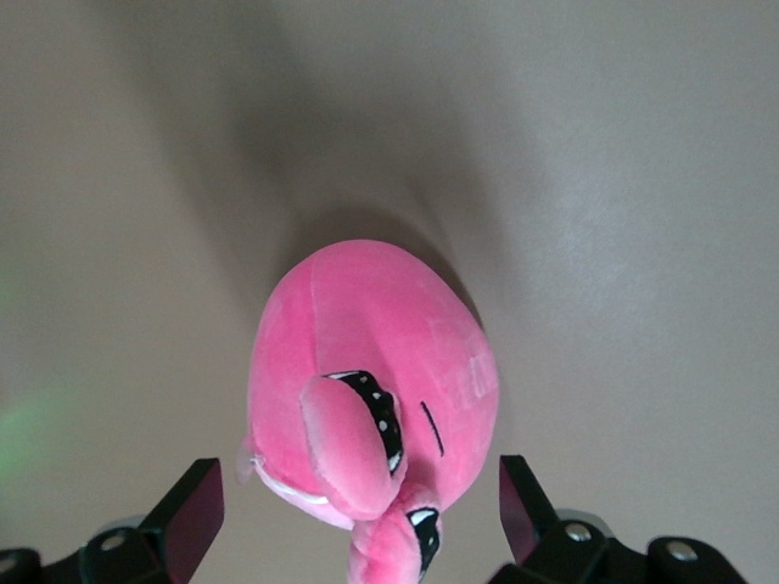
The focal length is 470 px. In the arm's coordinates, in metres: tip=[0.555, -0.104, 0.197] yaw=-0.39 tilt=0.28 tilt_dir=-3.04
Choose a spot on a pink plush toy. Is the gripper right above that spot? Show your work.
Pink plush toy: pixel (374, 377)
Where the gripper would land: (379, 430)
Error right in the image ≈ -0.012 m
Error up in the image ≈ 0.007 m
Image right, in the arm's axes = (cos(yaw), sin(yaw)) = (cos(-0.39), sin(-0.39)) = (0.925, -0.380)
Image up, in the arm's axes = (-sin(yaw), cos(yaw)) = (0.380, 0.925)
Move = error right × image right + error up × image up = -0.012 × (0.925, -0.380) + 0.007 × (0.380, 0.925) = (-0.008, 0.011) m
New position = tip + move = (0.555, -0.104) + (-0.008, 0.011) = (0.547, -0.093) m
Length of the move = √((-0.008)² + 0.011²) = 0.014 m
Lined up (within 0.02 m)? 0.014 < 0.02, so yes
